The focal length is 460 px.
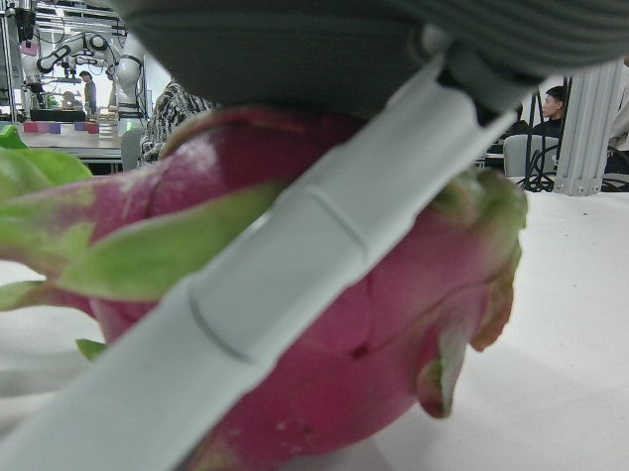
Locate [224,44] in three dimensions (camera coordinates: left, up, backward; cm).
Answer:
(1.8, 3.9, -9.3)

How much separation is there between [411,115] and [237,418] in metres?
0.081

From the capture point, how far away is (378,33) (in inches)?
3.44

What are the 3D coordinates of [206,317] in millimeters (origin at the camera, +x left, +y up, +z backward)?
(16, -13, -70)

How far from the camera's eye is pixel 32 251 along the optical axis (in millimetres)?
95

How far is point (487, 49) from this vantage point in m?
0.077

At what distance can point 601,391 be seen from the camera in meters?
0.184

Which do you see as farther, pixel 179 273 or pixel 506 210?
pixel 506 210

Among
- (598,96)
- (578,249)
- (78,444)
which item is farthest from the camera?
(598,96)

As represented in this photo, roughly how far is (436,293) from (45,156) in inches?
5.16

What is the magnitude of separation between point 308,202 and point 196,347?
0.028 meters

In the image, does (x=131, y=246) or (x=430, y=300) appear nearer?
(x=131, y=246)

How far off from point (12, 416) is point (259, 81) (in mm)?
159

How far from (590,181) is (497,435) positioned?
2.123 feet

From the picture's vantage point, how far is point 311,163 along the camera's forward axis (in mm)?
110

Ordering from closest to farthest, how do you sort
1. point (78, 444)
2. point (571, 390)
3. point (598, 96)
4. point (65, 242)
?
1. point (78, 444)
2. point (65, 242)
3. point (571, 390)
4. point (598, 96)

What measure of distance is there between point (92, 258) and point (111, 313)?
1.3 centimetres

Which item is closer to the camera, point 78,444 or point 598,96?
point 78,444

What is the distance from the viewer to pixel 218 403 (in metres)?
0.073

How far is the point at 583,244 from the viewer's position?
0.418m

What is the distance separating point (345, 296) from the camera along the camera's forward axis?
106 millimetres

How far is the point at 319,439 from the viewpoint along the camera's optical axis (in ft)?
0.338

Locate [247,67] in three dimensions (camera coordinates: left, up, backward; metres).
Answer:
(0.014, 0.036, -0.098)
